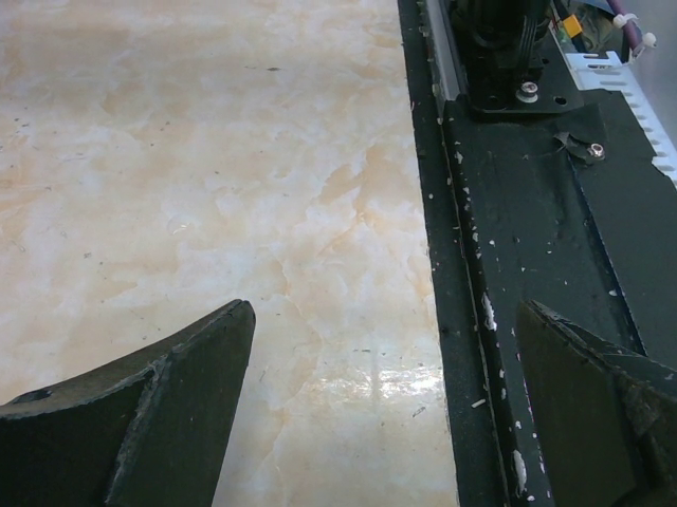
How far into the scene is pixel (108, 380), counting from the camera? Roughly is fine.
9cm.
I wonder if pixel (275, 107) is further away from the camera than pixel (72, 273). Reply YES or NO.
YES.
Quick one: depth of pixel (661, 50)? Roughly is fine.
30cm.
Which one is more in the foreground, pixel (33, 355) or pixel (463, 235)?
Pixel (33, 355).
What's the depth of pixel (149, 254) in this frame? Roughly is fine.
22cm.
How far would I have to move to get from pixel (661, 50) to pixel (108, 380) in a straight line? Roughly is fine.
39cm.
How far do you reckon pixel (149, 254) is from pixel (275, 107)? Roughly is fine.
12cm.
